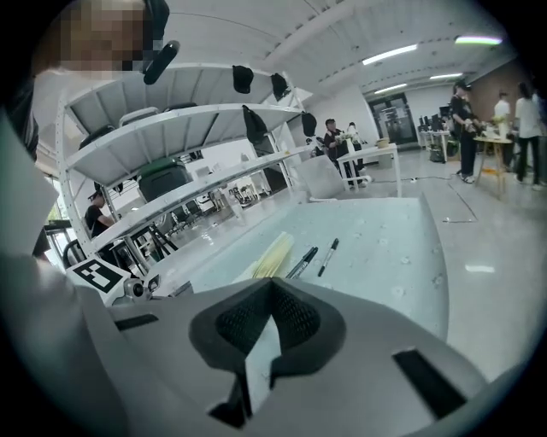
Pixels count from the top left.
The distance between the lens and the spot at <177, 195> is 53 centimeters.
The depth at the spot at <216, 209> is 484 centimeters.
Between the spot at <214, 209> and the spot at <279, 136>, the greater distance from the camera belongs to the spot at <214, 209>.
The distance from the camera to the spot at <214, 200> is 479 centimeters.
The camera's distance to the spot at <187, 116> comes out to 54 centimeters.
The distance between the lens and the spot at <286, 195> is 141 centimeters.
